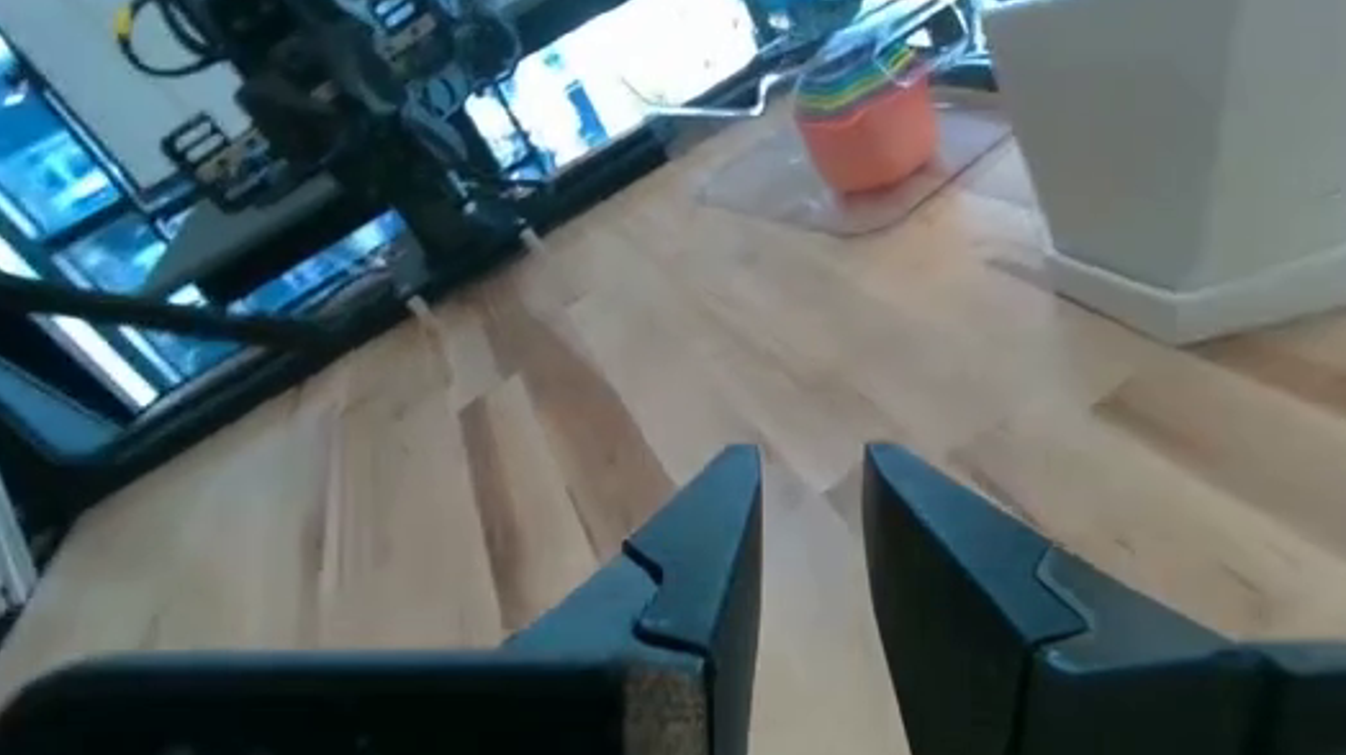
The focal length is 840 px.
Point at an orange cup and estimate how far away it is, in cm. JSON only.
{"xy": [869, 147], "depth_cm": 49.1}
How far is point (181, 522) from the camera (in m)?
0.553
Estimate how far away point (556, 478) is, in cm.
40.7
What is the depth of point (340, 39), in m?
0.506
